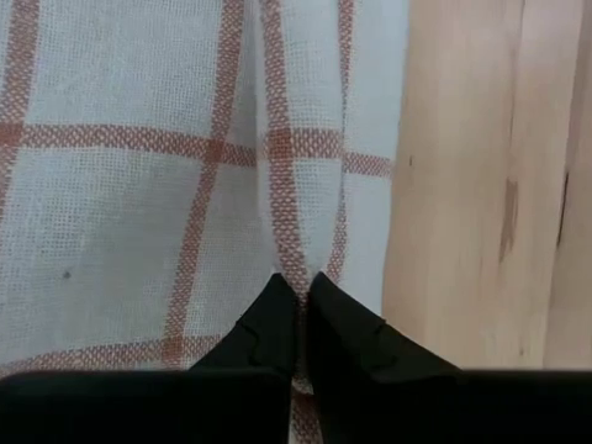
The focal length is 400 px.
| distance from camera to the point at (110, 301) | 5.1 in. |
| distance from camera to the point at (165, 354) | 5.3 in. |
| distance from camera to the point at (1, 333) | 4.5 in. |
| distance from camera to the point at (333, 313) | 3.2 in. |
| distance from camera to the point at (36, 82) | 4.5 in. |
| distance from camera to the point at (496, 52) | 7.7 in. |
